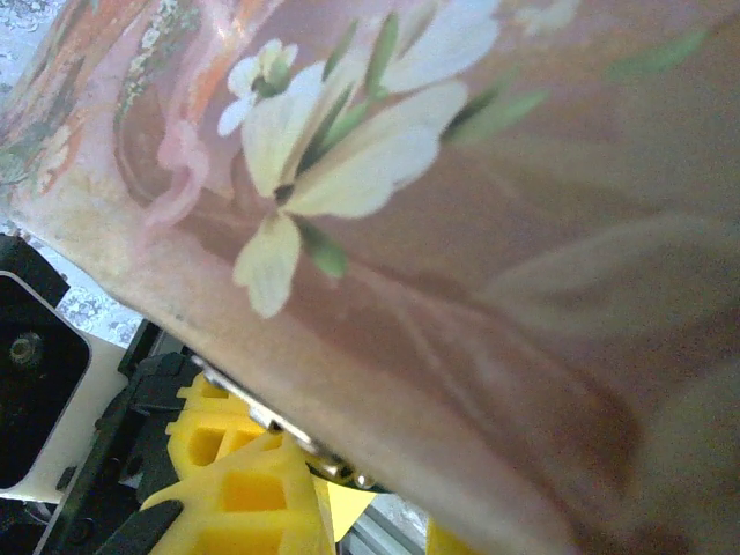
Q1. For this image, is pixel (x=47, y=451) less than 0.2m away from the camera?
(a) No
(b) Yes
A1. (b)

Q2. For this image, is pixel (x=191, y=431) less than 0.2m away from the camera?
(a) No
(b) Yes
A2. (b)

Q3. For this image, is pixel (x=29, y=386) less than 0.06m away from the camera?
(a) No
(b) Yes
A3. (a)

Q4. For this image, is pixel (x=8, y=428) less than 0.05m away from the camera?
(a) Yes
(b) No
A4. (b)

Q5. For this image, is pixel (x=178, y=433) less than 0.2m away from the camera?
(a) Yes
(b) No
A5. (a)

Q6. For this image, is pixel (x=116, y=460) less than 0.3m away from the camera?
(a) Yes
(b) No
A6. (a)

